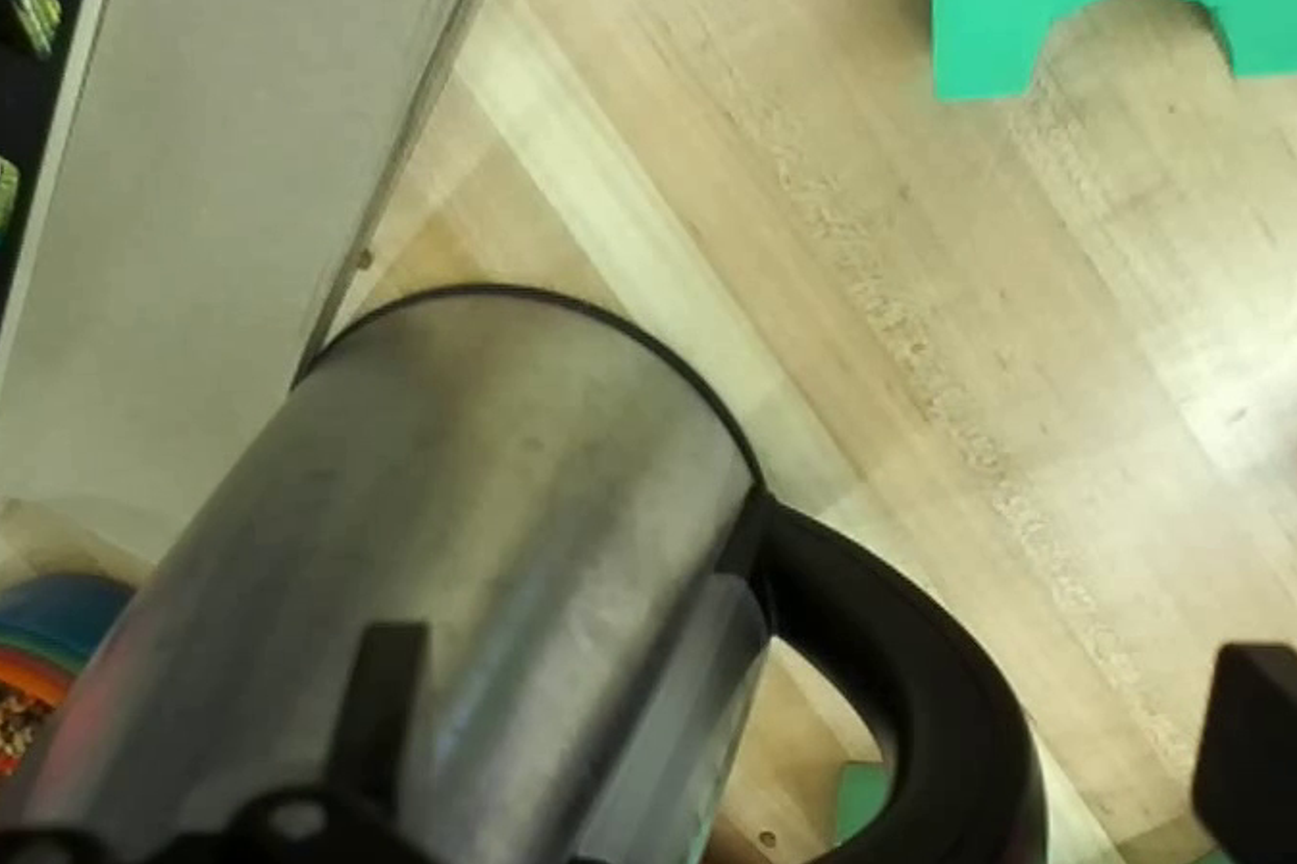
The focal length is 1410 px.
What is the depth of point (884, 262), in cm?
35.5
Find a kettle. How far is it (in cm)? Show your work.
Pixel: (495, 483)
Edge pixels: (182, 538), (1032, 746)
Size in pixels = √((1032 − 182)² + (746 − 538)²) = 875 px
Actual size ≈ 18.6 cm
Distance = focal length × actual size ÷ size in pixels = 1410 × 18.6 ÷ 875 = 30.0 cm
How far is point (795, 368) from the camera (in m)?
0.375
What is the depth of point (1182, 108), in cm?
32.0
